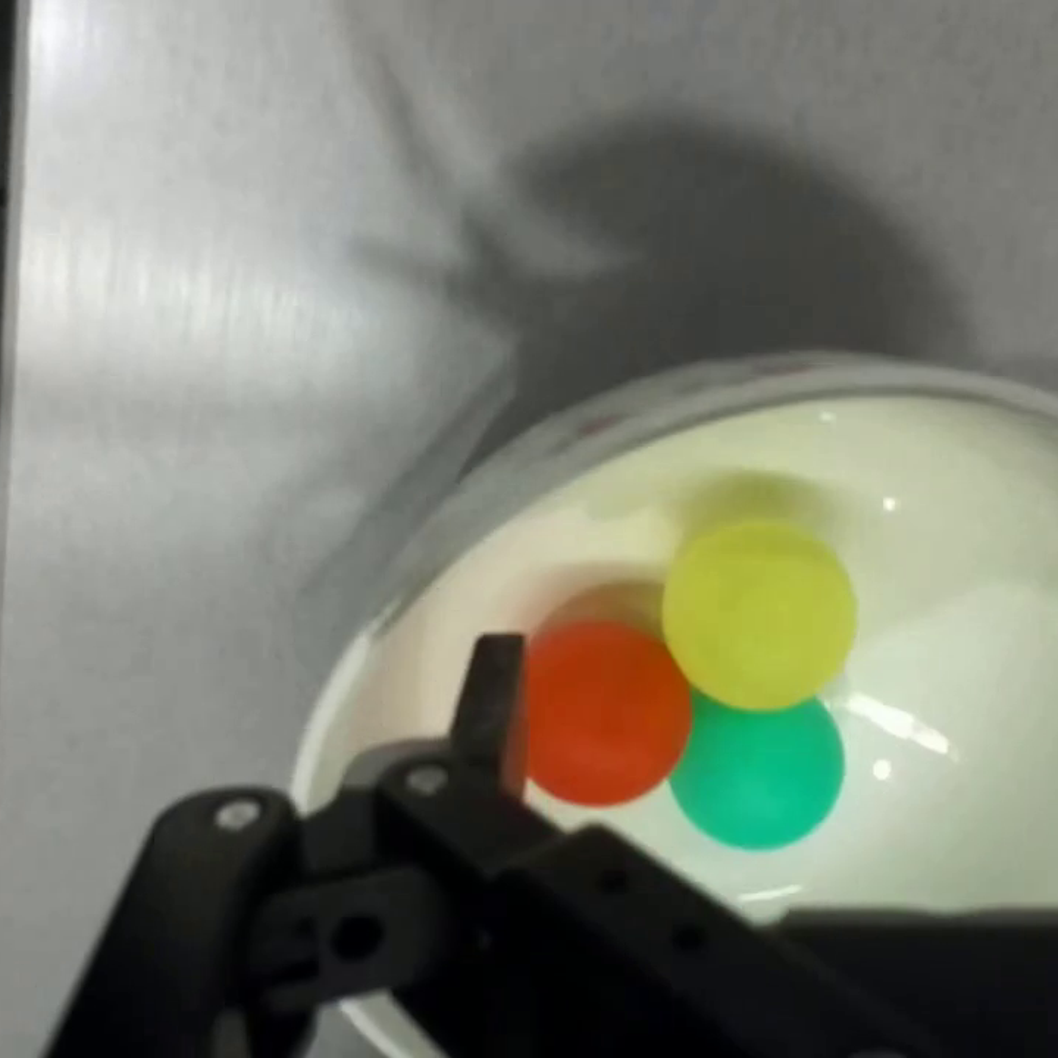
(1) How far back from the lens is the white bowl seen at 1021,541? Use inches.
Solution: 8.9 in
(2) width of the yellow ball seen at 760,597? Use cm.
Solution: 4.0 cm
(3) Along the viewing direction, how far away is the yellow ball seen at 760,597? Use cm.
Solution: 21.7 cm
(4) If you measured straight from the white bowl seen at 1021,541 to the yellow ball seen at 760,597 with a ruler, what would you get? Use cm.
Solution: 5.8 cm
